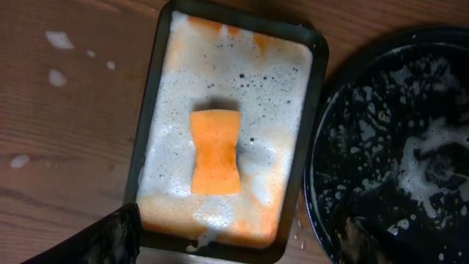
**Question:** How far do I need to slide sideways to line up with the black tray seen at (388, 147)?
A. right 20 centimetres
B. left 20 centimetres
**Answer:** A

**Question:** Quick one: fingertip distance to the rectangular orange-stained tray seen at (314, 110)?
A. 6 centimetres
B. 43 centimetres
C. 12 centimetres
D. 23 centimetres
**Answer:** D

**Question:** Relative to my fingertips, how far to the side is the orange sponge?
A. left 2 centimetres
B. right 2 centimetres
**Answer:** A

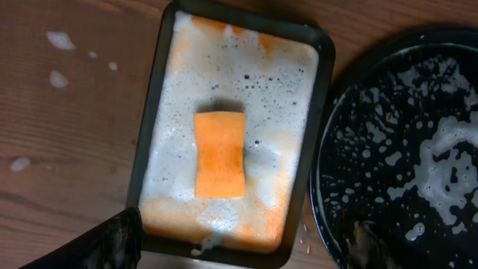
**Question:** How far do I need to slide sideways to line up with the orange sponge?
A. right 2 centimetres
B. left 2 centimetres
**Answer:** B

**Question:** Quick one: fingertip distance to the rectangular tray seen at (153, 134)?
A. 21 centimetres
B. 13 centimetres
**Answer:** A

